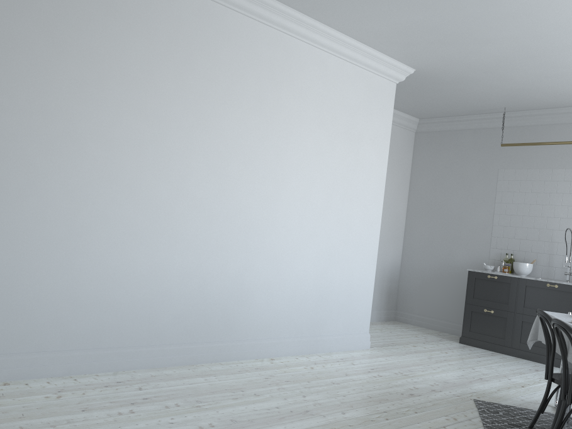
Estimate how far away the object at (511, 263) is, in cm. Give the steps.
Opposite edges: (511, 253), (510, 273)
Actual span: about 28.3 cm
Span in the image = sqrt((511 - 510)^2 + (273 - 253)^2) = 20 px
Focal length: about 560 px
Distance from the camera = focal length * actual span / span in the image = 560 * 28.3 / 20 = 792.4 cm
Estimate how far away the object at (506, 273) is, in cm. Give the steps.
Opposite edges: (494, 271), (517, 275)
Actual span: about 32.6 cm
Span in the image = sqrt((517 - 494)^2 + (275 - 271)^2) = 23 px
Distance from the camera = focal length * actual span / span in the image = 560 * 32.6 / 23 = 793.7 cm
